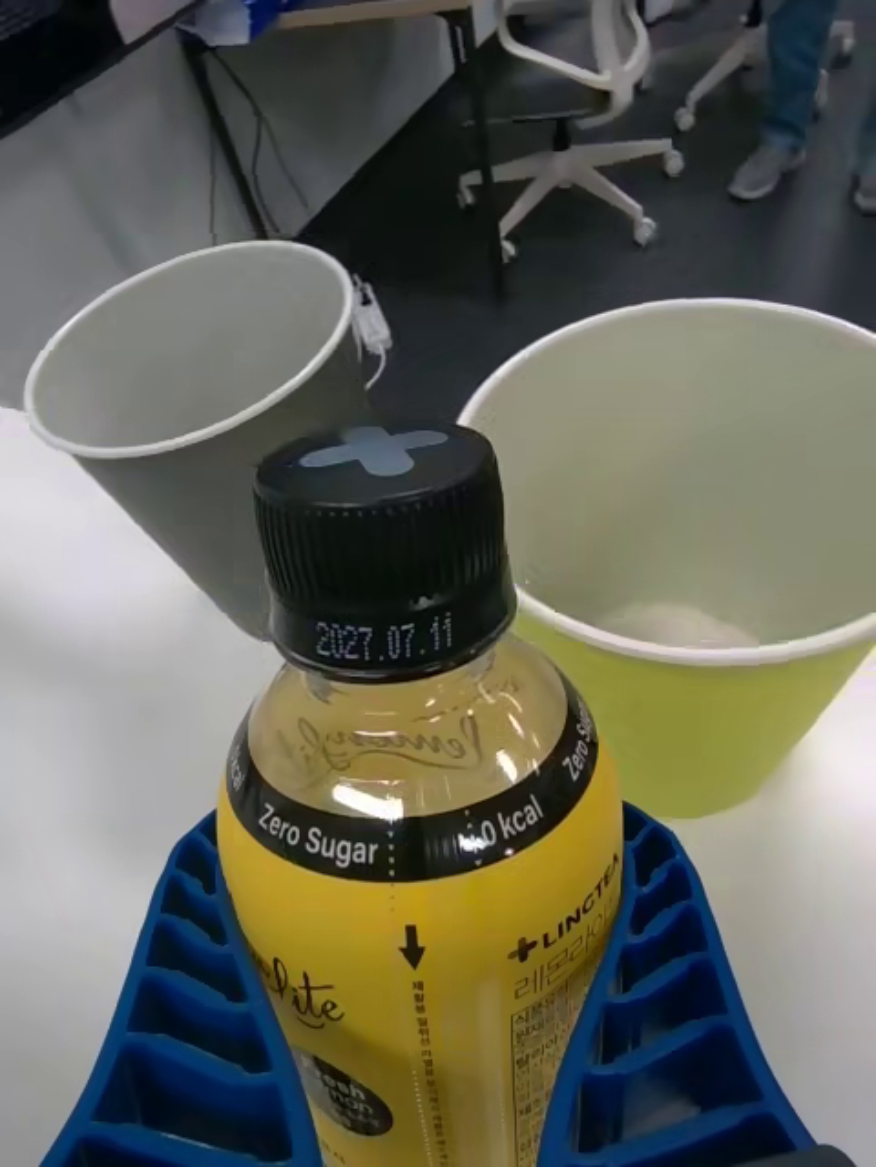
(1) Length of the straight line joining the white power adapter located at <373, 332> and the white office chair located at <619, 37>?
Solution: That's roughly 977 mm.
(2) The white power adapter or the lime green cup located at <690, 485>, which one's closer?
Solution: That would be the lime green cup.
